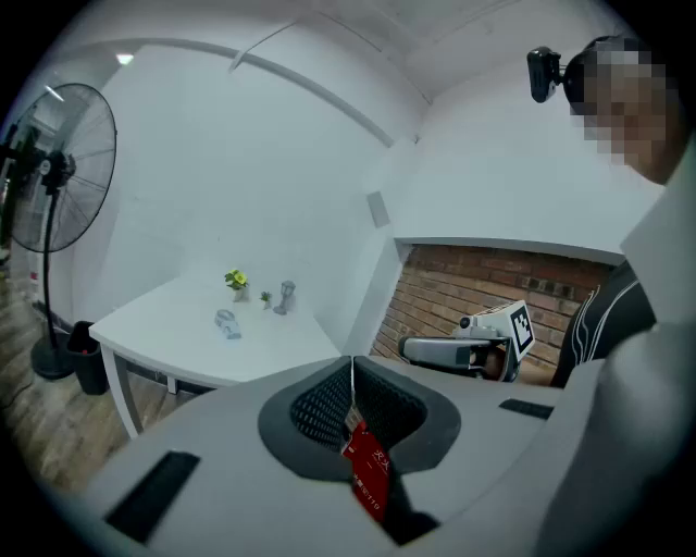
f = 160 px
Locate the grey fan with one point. (287, 296)
